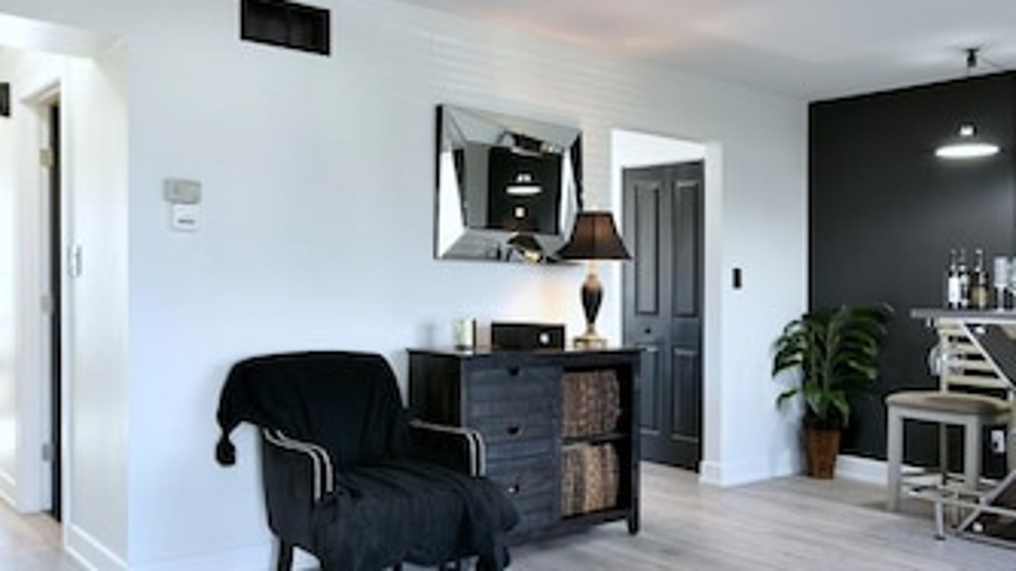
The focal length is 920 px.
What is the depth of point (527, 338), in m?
4.37
